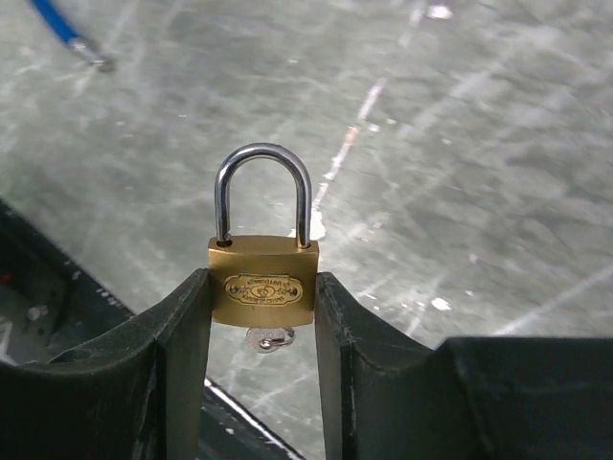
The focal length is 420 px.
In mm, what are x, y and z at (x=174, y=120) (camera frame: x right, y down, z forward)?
(-85, -70, 261)

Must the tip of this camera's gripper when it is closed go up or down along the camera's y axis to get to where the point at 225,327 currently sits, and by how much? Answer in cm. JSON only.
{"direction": "down", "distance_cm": 4.6}

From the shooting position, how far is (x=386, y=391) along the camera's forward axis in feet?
0.156

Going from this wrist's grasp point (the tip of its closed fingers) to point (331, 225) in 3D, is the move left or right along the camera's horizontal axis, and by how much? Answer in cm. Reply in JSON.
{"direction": "right", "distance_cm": 2.8}

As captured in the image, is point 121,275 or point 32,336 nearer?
point 121,275

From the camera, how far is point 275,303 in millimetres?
140

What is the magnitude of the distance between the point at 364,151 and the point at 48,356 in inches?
12.16

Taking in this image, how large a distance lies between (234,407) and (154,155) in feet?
0.581

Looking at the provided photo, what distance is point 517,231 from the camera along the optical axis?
0.200 metres

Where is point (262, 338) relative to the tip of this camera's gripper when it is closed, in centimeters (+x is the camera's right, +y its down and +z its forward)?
(-0.2, 2.3, 0.8)

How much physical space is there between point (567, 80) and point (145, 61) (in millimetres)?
236

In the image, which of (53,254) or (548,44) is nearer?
(548,44)

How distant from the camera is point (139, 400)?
0.209 ft

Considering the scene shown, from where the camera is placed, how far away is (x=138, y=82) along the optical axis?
268 mm

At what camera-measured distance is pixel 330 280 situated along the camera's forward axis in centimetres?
13.0

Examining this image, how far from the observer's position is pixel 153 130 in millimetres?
269

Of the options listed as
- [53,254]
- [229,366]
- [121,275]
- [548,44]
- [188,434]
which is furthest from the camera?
[53,254]

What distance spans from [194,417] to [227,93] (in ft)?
0.629

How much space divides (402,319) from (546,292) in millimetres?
69

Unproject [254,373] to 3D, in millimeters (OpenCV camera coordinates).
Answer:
(-34, 92, 267)

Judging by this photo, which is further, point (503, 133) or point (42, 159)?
point (42, 159)

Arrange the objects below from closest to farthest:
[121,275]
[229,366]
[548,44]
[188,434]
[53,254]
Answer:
[188,434] < [548,44] < [229,366] < [121,275] < [53,254]

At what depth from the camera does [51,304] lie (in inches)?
12.49

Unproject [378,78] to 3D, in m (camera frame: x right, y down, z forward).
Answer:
(0.036, -0.077, 0.213)

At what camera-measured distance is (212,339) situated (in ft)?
0.905

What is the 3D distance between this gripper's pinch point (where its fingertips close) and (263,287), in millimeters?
11

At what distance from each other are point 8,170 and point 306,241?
31.9 cm
